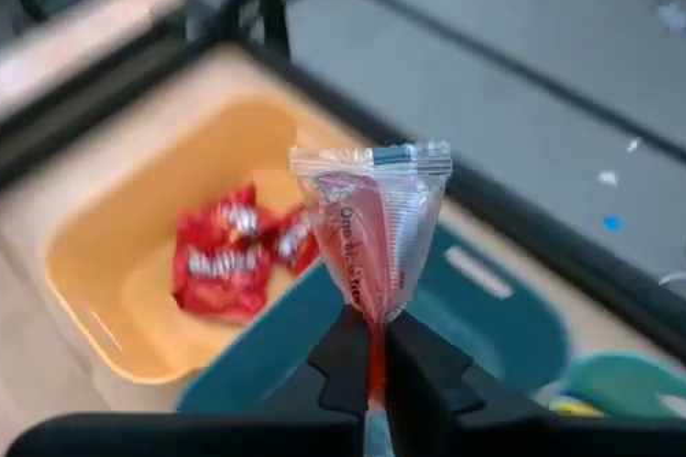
**Could the gripper sweep through the whole right half of the photo and hit the part of the teal bin @ [504, 329]?
Options: no | yes**
yes

**Should the operator aim the camera further left or right to push the orange bin @ [155, 342] out of the frame sooner?
Options: right | left**
right

